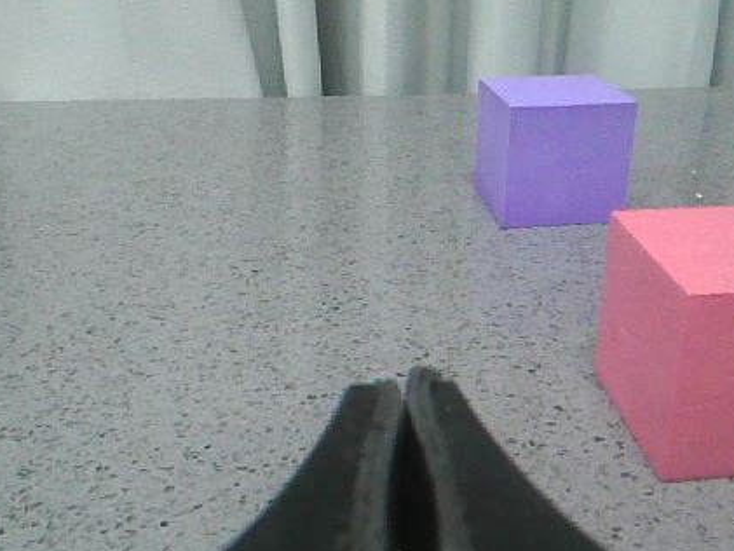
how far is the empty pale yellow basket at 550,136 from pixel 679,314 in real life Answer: Not in the image.
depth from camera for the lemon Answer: No lemon in this image.
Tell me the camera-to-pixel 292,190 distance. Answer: 17.8 in.
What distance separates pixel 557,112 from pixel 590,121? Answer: 0.7 in.
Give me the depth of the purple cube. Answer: 15.3 in.
